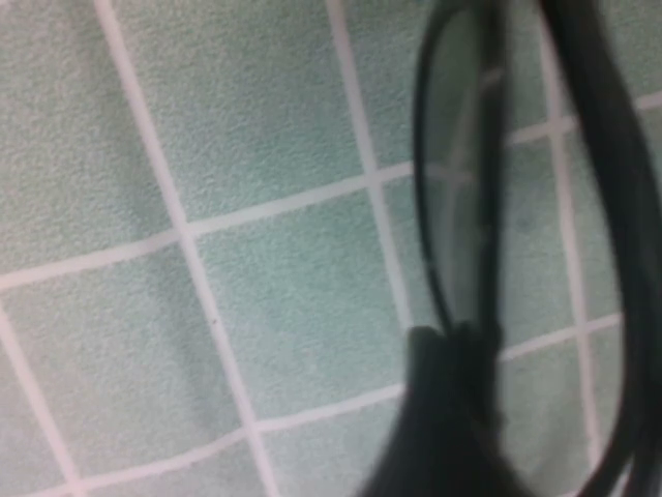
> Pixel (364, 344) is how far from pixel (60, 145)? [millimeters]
76 mm
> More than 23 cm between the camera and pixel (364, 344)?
nope
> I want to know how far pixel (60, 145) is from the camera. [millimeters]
122 mm
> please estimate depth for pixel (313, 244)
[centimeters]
13.6 cm
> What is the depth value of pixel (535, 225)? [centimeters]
14.4 cm
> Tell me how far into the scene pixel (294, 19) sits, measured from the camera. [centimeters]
12.3 cm
